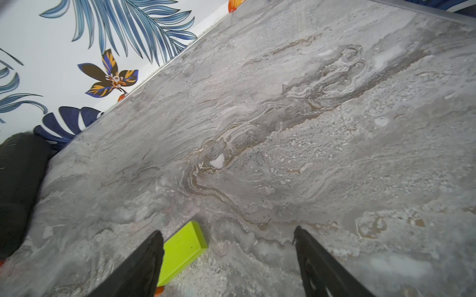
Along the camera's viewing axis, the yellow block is 7 inches out.
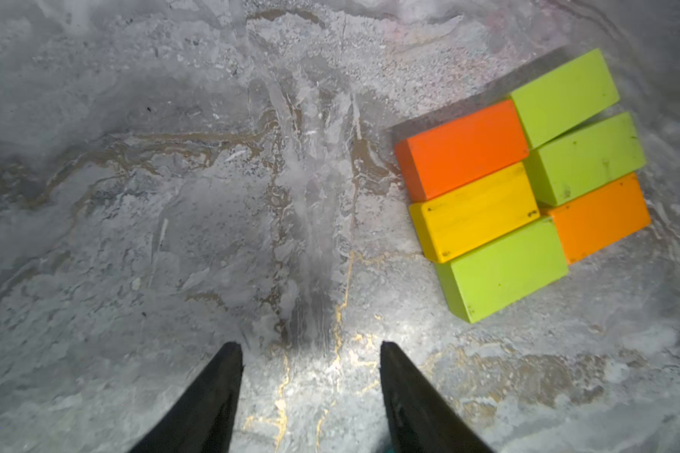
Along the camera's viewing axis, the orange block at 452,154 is 5 inches out.
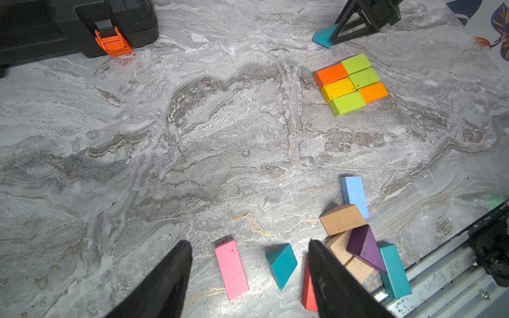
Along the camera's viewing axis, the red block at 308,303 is 9 inches out.
